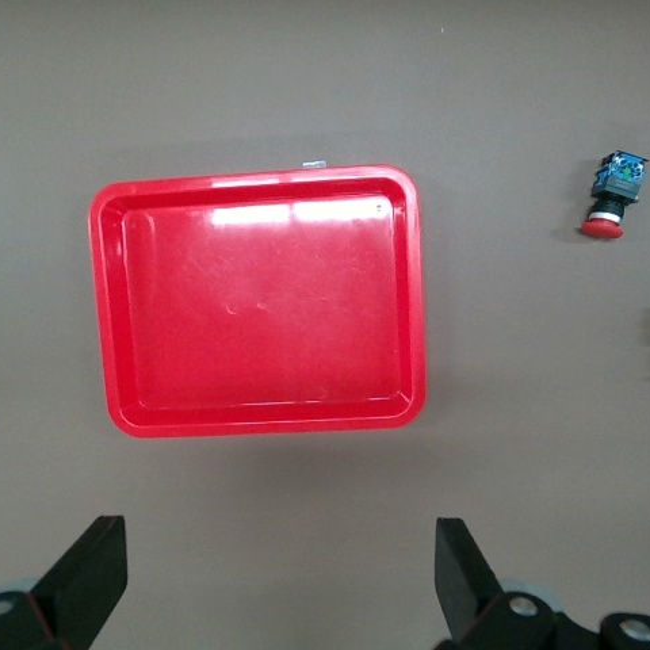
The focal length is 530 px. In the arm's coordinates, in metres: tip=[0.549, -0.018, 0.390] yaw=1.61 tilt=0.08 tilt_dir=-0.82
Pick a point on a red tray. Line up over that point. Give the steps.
Red tray: at (117, 406)
Going straight down, the gripper lands at: (328, 335)
Offset right in the image ~ -0.228 m
Offset up in the image ~ -0.071 m
Image right, in the arm's axes = (cos(yaw), sin(yaw)) = (cos(1.61), sin(1.61)) = (-0.039, 0.999)
Image up, in the arm's axes = (-sin(yaw), cos(yaw)) = (-0.999, -0.039)
Move = offset right * image right + offset up * image up = -0.228 * (-0.039, 0.999) + (-0.071) * (-0.999, -0.039) = (0.080, -0.225) m
Target = tip + move = (0.549, -0.018) + (0.080, -0.225) = (0.629, -0.243) m
Distance to move = sqrt(0.080**2 + (-0.225)**2) = 0.239 m
Lined up before moving (within 0.02 m)? 0.239 >= 0.02, so no
